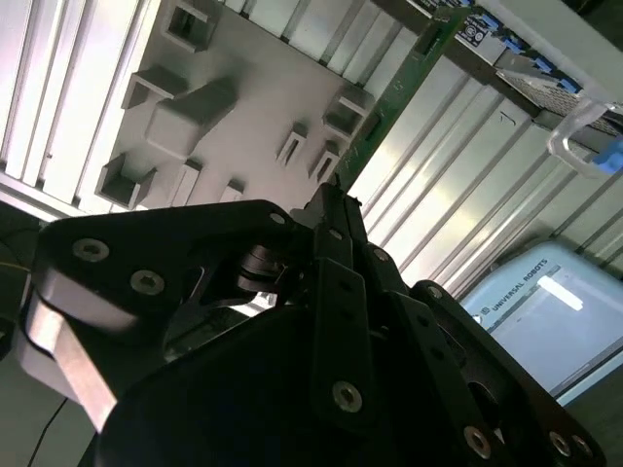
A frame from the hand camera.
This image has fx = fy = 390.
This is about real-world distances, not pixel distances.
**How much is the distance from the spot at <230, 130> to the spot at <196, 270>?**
Estimated: 30.0 centimeters.

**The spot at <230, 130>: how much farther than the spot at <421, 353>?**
Roughly 29.2 centimeters.

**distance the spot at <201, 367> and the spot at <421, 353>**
Straight line: 4.6 centimeters.

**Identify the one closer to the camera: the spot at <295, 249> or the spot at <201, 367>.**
Looks like the spot at <201, 367>.

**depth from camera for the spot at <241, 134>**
Depth: 37.7 centimeters.

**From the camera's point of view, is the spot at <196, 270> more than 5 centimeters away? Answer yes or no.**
Yes

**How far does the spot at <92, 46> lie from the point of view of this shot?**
Close to 34.8 centimeters.

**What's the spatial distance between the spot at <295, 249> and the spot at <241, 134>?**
Looks like 27.9 centimeters.

